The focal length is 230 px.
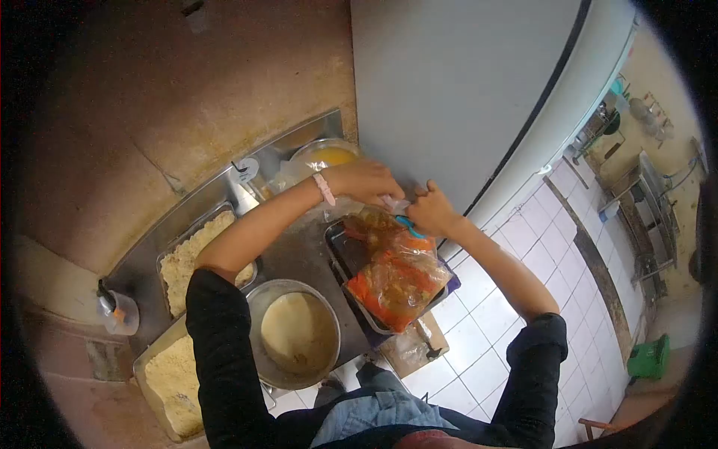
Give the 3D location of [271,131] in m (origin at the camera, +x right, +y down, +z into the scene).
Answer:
(-0.251, -0.275, 0.552)

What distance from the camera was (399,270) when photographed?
50.6cm

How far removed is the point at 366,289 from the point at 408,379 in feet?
3.49

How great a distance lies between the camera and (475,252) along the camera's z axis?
0.33 metres

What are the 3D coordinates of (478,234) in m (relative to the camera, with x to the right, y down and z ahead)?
(0.184, 0.003, 0.335)

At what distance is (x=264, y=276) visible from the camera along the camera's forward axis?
62.2 centimetres

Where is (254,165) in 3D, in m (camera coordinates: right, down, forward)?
(-0.279, -0.171, 0.526)

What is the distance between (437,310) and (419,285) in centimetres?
97.7

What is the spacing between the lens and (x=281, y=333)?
50.4cm

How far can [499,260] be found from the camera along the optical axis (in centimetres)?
31.2

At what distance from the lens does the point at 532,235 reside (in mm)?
1485

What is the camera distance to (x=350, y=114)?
648mm

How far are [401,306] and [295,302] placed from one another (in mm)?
260

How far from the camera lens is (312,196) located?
309mm

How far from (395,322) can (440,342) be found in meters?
0.55

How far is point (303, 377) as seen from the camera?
410mm
